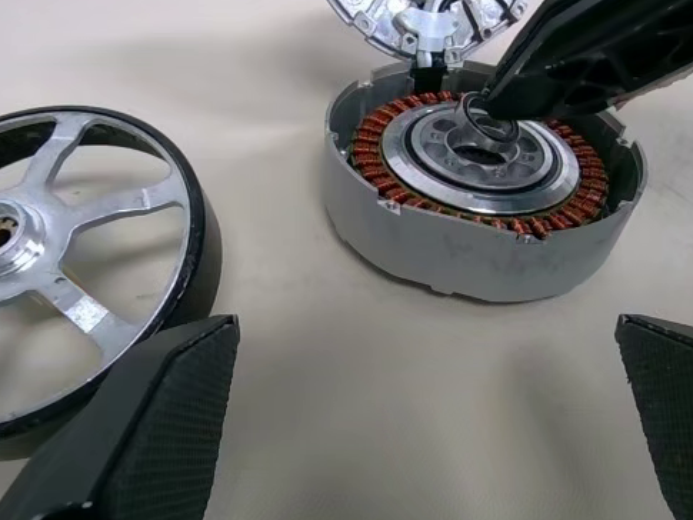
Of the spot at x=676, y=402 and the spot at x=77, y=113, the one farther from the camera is the spot at x=77, y=113.
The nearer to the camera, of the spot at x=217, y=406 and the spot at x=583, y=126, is the spot at x=217, y=406.
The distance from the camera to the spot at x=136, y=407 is 66 mm.
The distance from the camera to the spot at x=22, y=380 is 127 mm.
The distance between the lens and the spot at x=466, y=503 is 108 mm.
